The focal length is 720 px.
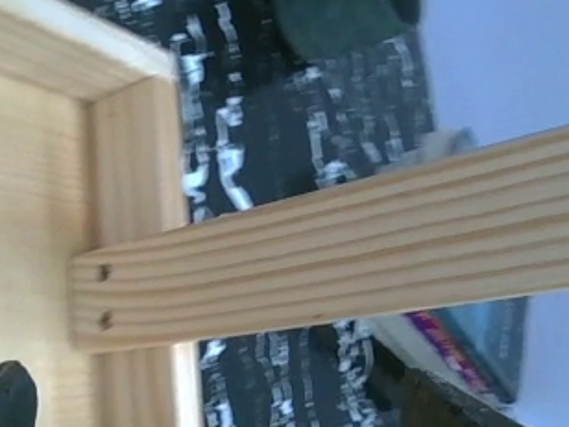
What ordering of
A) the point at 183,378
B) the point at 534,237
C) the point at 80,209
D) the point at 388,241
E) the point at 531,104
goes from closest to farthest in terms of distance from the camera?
1. the point at 534,237
2. the point at 388,241
3. the point at 183,378
4. the point at 80,209
5. the point at 531,104

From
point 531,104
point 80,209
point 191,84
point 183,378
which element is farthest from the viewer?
point 531,104

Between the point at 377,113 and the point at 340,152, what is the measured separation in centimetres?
10.0

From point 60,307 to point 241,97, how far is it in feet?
0.754

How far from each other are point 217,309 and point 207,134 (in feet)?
0.649

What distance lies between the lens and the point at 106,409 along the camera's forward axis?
32.2cm

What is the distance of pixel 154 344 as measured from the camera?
308 mm

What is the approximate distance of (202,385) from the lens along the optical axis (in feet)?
1.321

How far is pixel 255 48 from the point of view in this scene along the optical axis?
533 millimetres

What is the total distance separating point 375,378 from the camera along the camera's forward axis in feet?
1.907

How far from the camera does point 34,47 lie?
30.5cm

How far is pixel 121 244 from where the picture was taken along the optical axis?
1.033 ft

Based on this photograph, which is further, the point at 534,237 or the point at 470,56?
the point at 470,56

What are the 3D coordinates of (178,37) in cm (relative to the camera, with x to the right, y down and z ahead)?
(-6.6, -10.7, 45.5)

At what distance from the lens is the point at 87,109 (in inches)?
14.27

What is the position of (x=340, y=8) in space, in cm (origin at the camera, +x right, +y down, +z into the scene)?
(3.9, -14.5, 53.6)

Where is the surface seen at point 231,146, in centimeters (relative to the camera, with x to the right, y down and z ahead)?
(-3.5, -4.3, 47.8)

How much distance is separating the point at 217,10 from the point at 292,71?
0.094 meters

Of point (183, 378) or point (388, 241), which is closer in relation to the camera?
point (388, 241)

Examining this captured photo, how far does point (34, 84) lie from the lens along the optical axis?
33.5cm

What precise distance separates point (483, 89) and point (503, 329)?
350 millimetres

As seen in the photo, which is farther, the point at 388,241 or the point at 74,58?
the point at 74,58

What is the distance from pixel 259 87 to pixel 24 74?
224 millimetres
